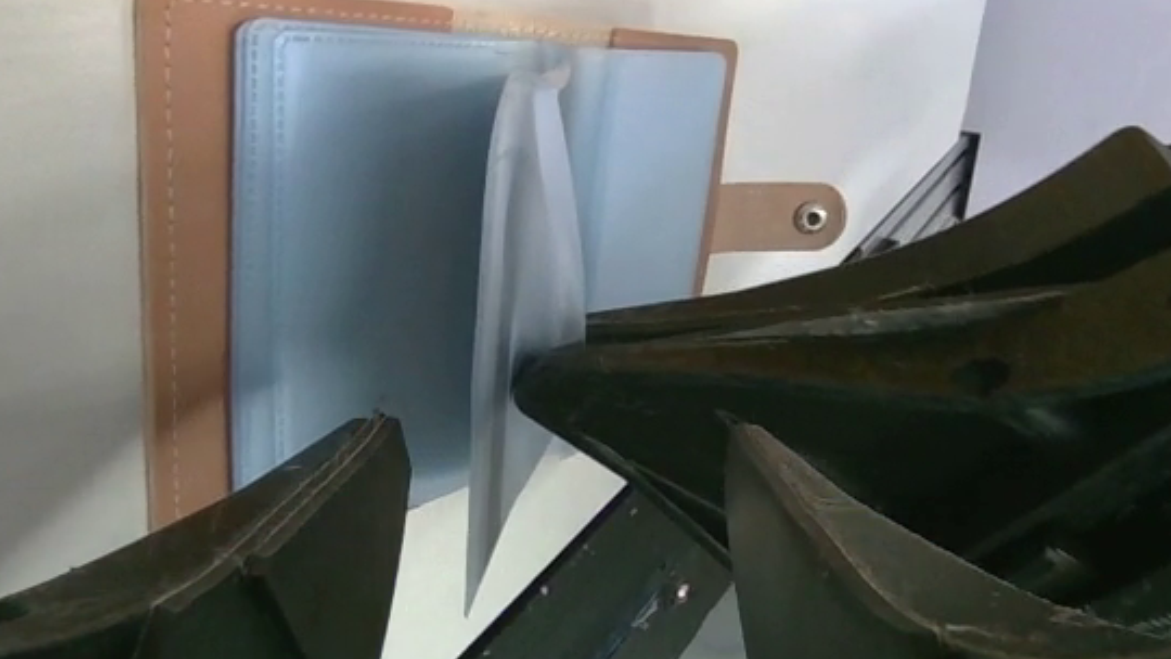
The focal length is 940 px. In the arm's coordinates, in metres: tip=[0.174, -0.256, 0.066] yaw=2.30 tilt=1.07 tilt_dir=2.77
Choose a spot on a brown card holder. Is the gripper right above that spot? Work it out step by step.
Brown card holder: at (191, 72)
Where the gripper would land: (308, 347)
Error right in the image ≈ -0.014 m
Error up in the image ≈ 0.054 m
Image right, in the arm's axes = (cos(yaw), sin(yaw)) = (cos(2.30), sin(2.30)) = (-0.666, 0.746)
Image up, in the arm's axes = (-sin(yaw), cos(yaw)) = (-0.746, -0.666)
Move = error right × image right + error up × image up = -0.014 × (-0.666, 0.746) + 0.054 × (-0.746, -0.666) = (-0.031, -0.046) m
Goal = tip + move = (0.174, -0.256) + (-0.031, -0.046) = (0.143, -0.302) m
Distance to move = √((-0.031)² + (-0.046)²) = 0.055 m
Lined up (within 0.02 m)? 0.055 ≥ 0.02, so no
